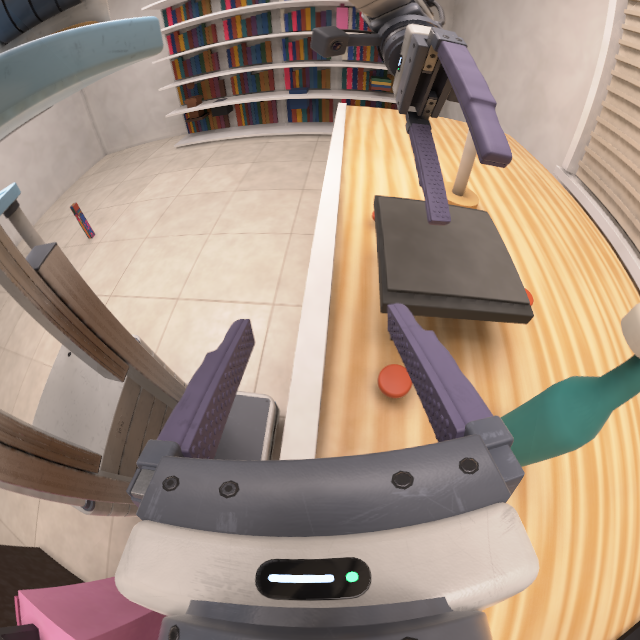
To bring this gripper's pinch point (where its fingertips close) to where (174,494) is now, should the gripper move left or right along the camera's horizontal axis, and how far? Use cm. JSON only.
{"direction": "left", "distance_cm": 3.2}

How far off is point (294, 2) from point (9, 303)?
4.157 metres

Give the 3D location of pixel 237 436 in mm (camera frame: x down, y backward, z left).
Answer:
(409, -920, 290)

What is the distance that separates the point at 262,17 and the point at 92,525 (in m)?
4.617

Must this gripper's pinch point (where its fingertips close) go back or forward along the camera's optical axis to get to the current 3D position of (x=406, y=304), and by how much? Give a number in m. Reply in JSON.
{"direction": "forward", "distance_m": 0.128}

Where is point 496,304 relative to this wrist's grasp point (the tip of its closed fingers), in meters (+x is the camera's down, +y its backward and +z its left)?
(-0.021, -0.126, -0.209)

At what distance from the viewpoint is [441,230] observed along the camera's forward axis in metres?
0.360

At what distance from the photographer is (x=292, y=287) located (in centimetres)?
158.5

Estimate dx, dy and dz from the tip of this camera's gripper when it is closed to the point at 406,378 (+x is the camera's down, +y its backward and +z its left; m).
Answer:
(0.070, -0.168, -0.107)

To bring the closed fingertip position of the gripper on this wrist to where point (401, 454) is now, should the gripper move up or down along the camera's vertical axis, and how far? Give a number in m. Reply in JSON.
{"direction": "down", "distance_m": 0.027}

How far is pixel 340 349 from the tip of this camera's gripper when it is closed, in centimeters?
22.8

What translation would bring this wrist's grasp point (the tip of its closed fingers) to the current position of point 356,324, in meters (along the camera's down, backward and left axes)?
(0.004, -0.245, -0.053)

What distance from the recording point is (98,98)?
265.0cm

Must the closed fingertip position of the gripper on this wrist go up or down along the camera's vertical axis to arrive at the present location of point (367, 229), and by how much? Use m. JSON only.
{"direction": "up", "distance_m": 0.180}

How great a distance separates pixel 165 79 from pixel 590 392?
4.975 metres

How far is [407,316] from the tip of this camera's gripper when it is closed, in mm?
52

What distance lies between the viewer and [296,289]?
62.05 inches

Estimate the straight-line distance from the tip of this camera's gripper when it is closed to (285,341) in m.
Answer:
1.238

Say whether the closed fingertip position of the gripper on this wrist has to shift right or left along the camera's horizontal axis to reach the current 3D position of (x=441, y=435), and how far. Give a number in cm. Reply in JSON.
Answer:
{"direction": "right", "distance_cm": 4.1}

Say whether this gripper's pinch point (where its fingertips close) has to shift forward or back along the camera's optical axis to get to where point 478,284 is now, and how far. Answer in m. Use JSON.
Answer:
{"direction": "forward", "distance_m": 0.135}
